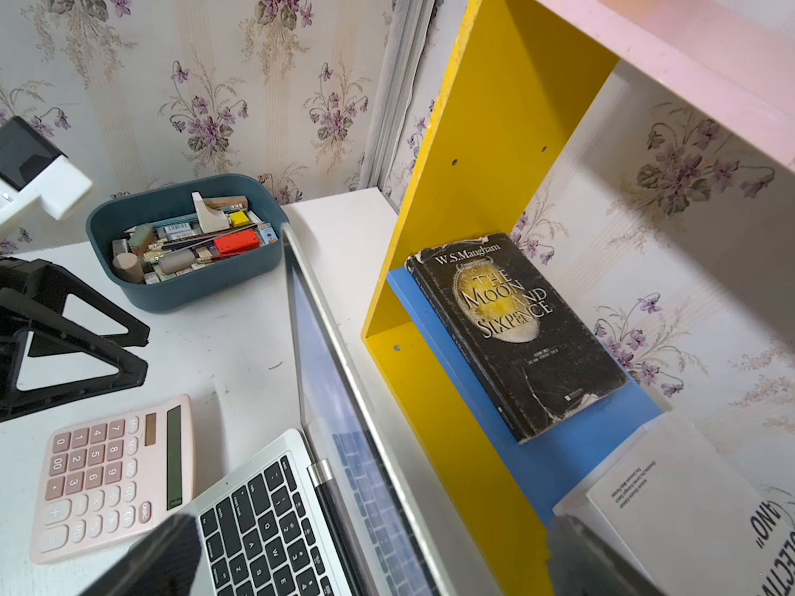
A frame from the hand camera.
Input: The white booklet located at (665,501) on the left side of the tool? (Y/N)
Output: N
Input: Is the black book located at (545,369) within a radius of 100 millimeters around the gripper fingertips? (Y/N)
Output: N
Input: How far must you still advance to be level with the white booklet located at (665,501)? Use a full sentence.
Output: Only counting the approach direction, the white booklet located at (665,501) is forward of the fingertip plane by 140 millimeters.
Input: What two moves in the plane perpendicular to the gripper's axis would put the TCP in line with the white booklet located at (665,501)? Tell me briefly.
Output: Move 235 millimeters to the right and 156 millimeters down.
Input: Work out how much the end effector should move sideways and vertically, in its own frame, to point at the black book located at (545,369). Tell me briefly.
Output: Go 178 millimeters to the right and 113 millimeters down.
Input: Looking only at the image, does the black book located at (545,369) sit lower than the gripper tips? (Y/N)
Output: N.
